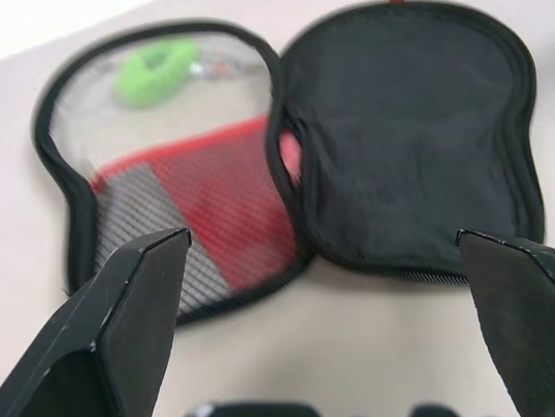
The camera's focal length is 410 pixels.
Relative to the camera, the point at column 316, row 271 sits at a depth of 19.7cm.
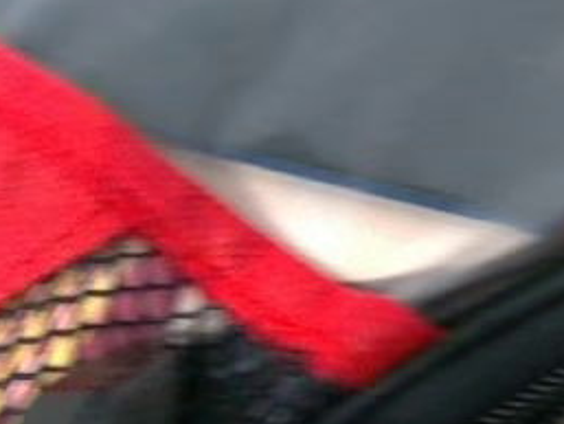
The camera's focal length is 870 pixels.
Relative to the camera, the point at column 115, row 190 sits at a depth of 11.4cm.
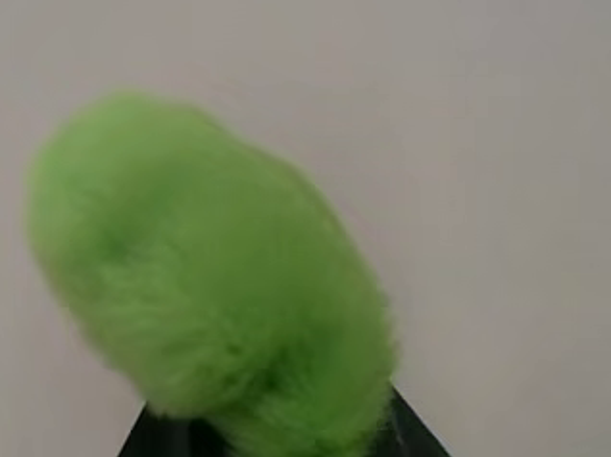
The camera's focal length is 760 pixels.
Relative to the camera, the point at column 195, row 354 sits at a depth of 6.2cm.
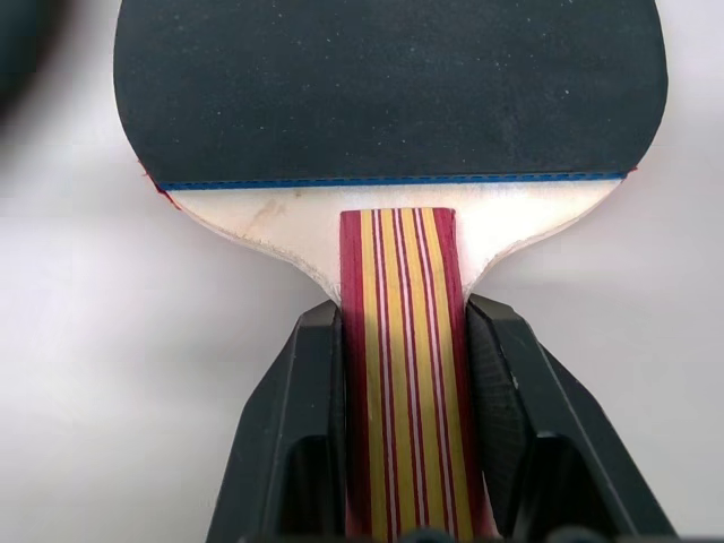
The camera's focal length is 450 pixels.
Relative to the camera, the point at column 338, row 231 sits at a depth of 9.6cm.
